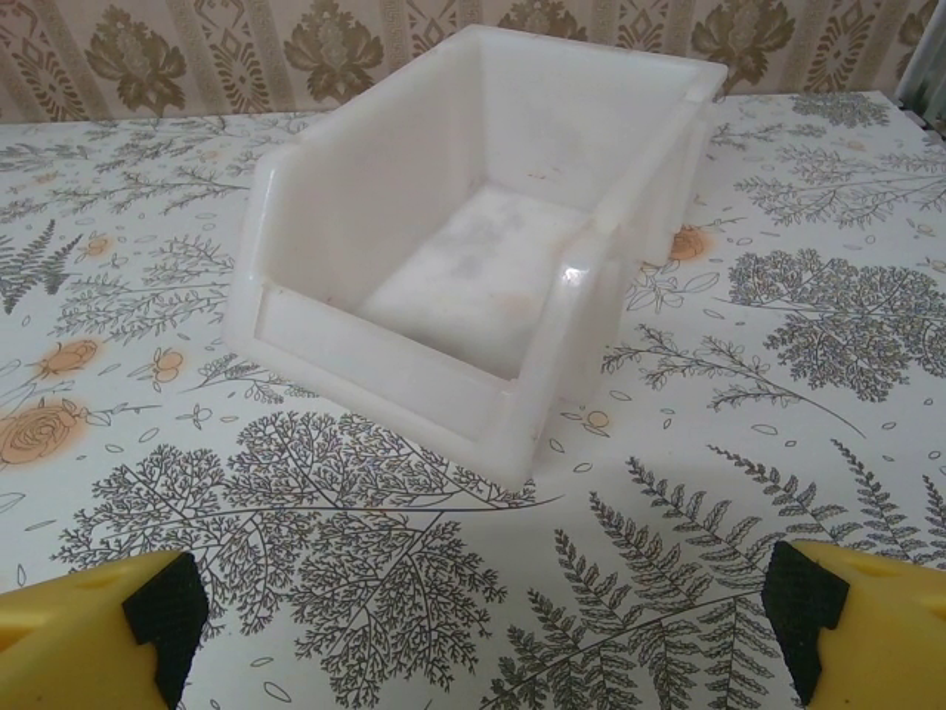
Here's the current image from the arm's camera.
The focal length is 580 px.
(1) gripper pushed 40 cm where it points... still short of the white bin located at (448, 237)? (Y/N)
Solution: N.
(2) From the wrist camera view, is the white bin on the gripper's left side? (Y/N)
Solution: Y.
